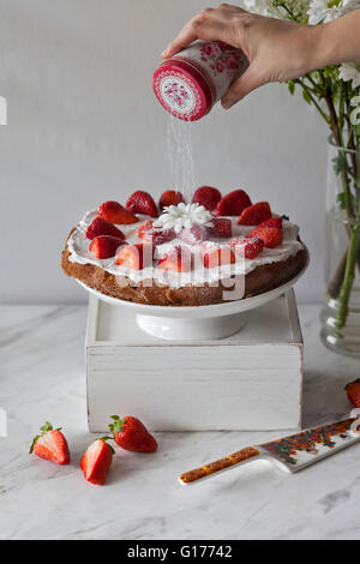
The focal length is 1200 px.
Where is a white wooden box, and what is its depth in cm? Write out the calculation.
Position in the image: (197, 372)
Edge pixels: (87, 372), (300, 372)
Size in the image = 300 - 87 = 213 px
Physical size ~ 21.3 cm
Depth = focal length * physical size / size in the image = 1200 * 21.3 / 213 = 120.0 cm
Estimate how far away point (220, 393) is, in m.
1.200
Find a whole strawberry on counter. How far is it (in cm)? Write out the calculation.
Position in the image: (132, 435)
Edge pixels: (112, 418), (155, 449)
Size in the image = sqrt((155 - 112)**2 + (449 - 418)**2) = 53 px
Physical size ~ 5.2 cm
Depth = focal length * physical size / size in the image = 1200 * 5.2 / 53 = 117.7 cm
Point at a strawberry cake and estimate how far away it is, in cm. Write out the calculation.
Position in the image: (184, 249)
Edge pixels: (64, 251), (304, 246)
Size in the image = sqrt((304 - 64)**2 + (251 - 246)**2) = 240 px
Physical size ~ 23.9 cm
Depth = focal length * physical size / size in the image = 1200 * 23.9 / 240 = 119.5 cm
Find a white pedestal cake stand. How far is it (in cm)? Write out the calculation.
Position in the image: (196, 317)
Edge pixels: (90, 293), (297, 281)
Size in the image = sqrt((297 - 90)**2 + (293 - 281)**2) = 207 px
Physical size ~ 20.7 cm
Depth = focal length * physical size / size in the image = 1200 * 20.7 / 207 = 120.0 cm
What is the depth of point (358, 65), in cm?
117.2
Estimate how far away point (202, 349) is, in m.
1.178
